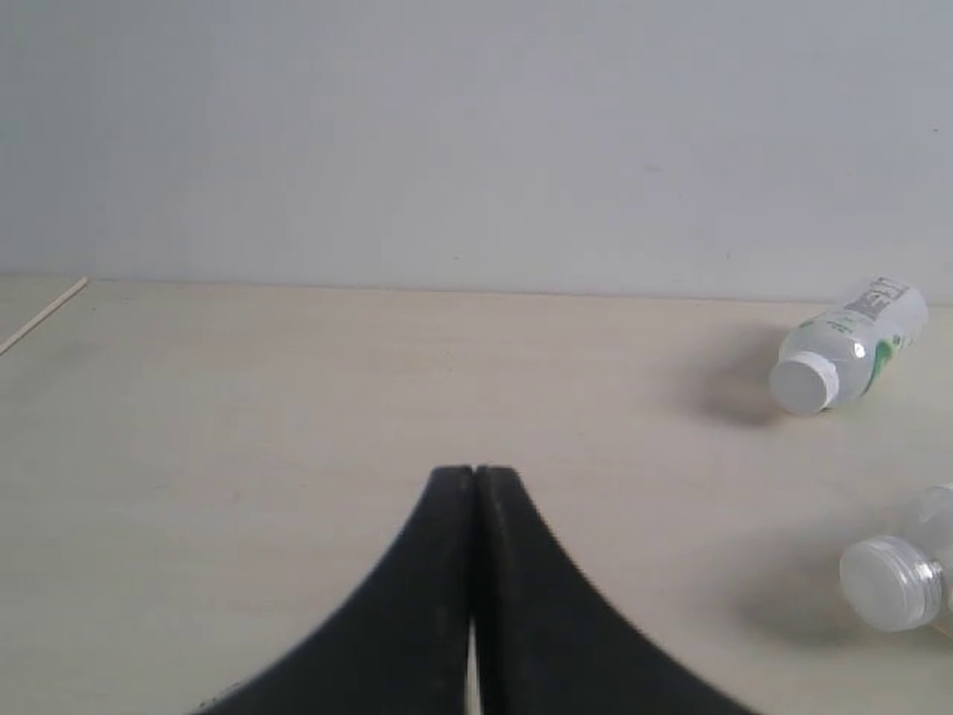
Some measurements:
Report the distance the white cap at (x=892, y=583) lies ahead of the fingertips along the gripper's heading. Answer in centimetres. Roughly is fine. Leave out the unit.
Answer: 17
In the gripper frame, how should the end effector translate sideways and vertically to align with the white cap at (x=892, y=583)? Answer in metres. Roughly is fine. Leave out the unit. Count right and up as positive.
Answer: 0.18, -0.15
